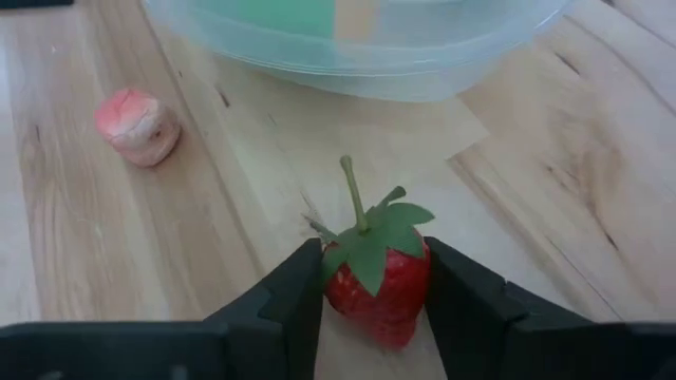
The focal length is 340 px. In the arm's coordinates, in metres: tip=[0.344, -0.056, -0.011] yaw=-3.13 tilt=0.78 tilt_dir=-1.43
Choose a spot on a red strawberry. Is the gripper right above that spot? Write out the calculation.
Red strawberry: pixel (380, 296)
Spot straight below the gripper: (371, 250)
Offset right in the picture ≈ 0.002 m
Offset up in the picture ≈ -0.016 m
Picture right, in the arm's axes = (cos(yaw), sin(yaw)) = (cos(-3.13), sin(-3.13)) = (-1.000, -0.012)
Picture up, in the arm's axes = (-sin(yaw), cos(yaw)) = (0.012, -1.000)
Move = offset right × picture right + offset up × picture up = 0.002 × (-1.000, -0.012) + (-0.016) × (0.012, -1.000) = (-0.002, 0.016) m
Target = tip + move = (0.344, -0.056) + (-0.002, 0.016) = (0.342, -0.040) m
Distance to move = √((-0.002)² + 0.016²) = 0.016 m
Lined up (within 0.02 m)? 0.016 < 0.02, so yes
